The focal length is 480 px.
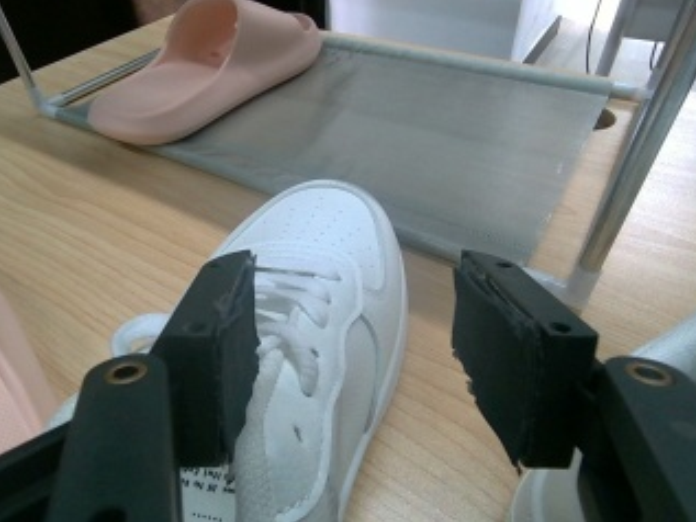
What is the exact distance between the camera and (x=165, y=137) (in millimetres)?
359

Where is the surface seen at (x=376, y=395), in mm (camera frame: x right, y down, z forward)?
(10, 50, 179)

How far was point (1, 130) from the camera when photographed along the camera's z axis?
16.42 inches

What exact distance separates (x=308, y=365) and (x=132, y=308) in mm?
191

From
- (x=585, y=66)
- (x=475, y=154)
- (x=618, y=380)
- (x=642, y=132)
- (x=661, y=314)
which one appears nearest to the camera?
(x=618, y=380)

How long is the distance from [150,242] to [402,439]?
199 millimetres

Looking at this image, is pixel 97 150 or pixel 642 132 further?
pixel 97 150

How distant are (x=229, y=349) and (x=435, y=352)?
174 millimetres

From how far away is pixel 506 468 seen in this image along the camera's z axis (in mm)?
197

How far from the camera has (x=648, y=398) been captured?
64 mm

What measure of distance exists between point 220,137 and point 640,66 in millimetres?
1844

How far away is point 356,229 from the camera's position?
0.704 ft

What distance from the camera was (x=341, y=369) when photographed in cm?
13.8

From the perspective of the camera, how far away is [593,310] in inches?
9.98

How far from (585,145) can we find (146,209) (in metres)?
0.321

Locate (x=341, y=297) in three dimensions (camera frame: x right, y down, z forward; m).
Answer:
(-0.003, 0.013, 0.166)

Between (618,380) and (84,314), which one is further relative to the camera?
(84,314)

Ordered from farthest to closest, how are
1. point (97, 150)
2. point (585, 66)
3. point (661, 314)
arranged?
point (585, 66) > point (97, 150) > point (661, 314)

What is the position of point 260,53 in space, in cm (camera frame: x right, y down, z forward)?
(-7.9, -18.5, 42.0)

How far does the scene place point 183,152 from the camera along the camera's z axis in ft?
1.189

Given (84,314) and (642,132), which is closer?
(642,132)

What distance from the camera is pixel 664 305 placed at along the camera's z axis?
0.255 meters

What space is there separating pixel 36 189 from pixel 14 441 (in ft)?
0.709
